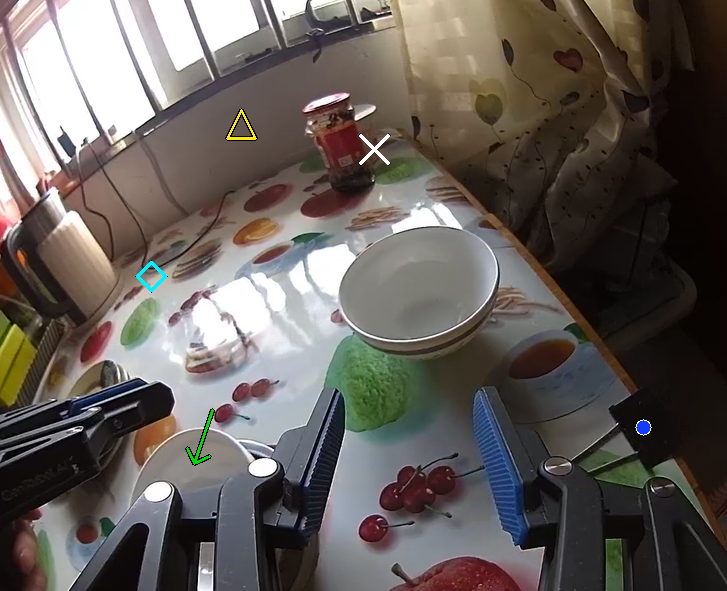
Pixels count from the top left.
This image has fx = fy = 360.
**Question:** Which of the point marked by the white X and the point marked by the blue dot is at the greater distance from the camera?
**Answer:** The point marked by the white X, it's more distant.

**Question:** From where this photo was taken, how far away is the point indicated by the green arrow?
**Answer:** It's roughly 19.1 centimetres from the lens.

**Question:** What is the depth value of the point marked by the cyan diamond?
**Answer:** Roughly 54.8 centimetres from the viewpoint.

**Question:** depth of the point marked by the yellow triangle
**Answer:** Roughly 62.2 centimetres.

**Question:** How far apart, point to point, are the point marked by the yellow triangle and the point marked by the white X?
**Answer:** They're about 28.5 centimetres apart.

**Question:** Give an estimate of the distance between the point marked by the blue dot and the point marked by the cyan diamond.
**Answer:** Around 67.0 centimetres.

